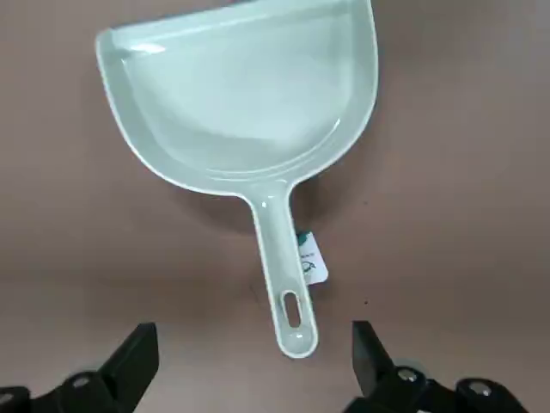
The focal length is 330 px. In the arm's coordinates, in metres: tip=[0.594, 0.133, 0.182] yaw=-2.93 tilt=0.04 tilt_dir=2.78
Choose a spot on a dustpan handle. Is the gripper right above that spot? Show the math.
Dustpan handle: pixel (268, 200)
Going straight down, the gripper lands at: (261, 261)
Gap right in the image: about 0.007 m
Gap up in the image: about 0.046 m
Image right, in the arm's axes = (cos(yaw), sin(yaw)) = (cos(-2.93), sin(-2.93)) = (-0.978, -0.210)
Image up, in the arm's axes = (-sin(yaw), cos(yaw)) = (0.210, -0.978)
Move = gap right * image right + gap up * image up = 0.007 * (-0.978, -0.210) + 0.046 * (0.210, -0.978) = (0.003, -0.046) m
New position = tip + move = (0.594, 0.133) + (0.003, -0.046) = (0.597, 0.087) m
Distance to move = sqrt(0.003^2 + (-0.046)^2) = 0.046 m
Lined up (within 0.02 m)? 0.046 >= 0.02, so no
